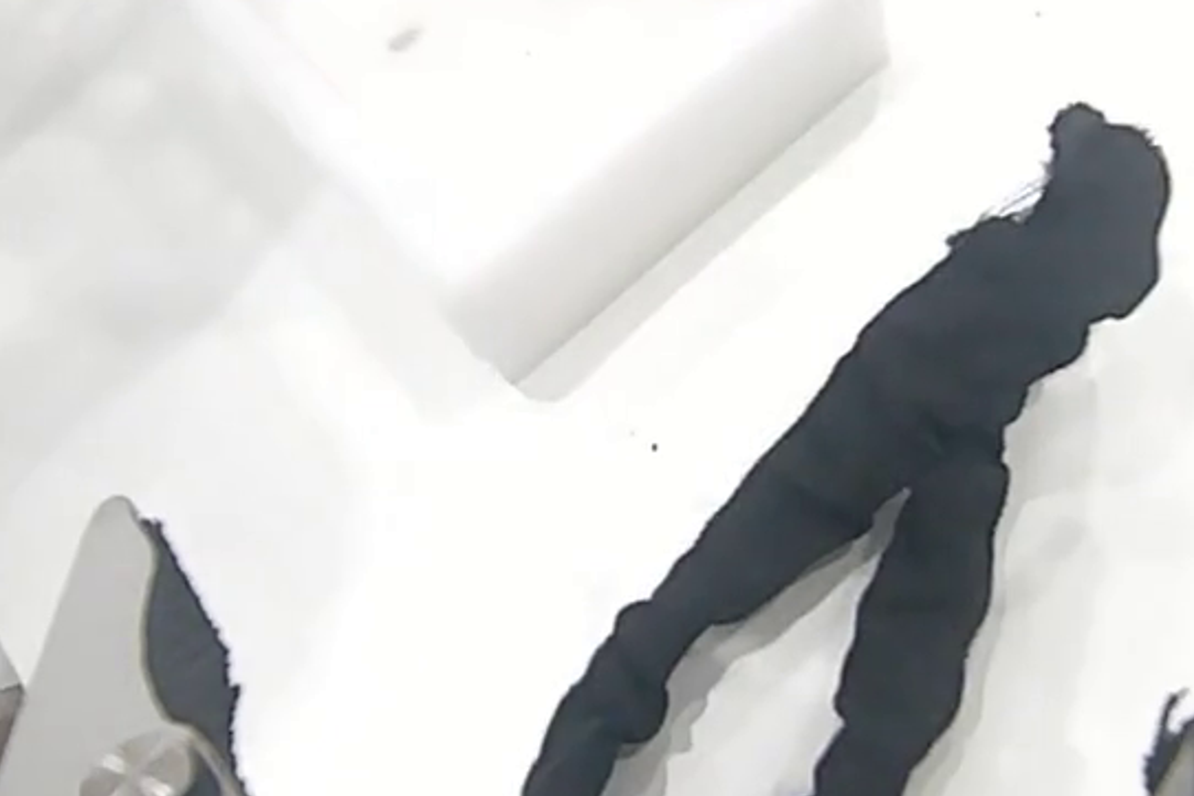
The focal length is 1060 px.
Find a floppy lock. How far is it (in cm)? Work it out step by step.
Position in the image: (946, 356)
Endpoints: (741, 478), (982, 620)
Span in the image = √((982 - 741)² + (620 - 478)²) = 280 px
Actual span ≈ 6.8 cm
Distance = focal length × actual span / span in the image = 1060 × 6.8 / 280 = 25.7 cm
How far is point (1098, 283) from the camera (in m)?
0.222
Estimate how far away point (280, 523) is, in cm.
32.0
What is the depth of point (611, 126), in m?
0.281
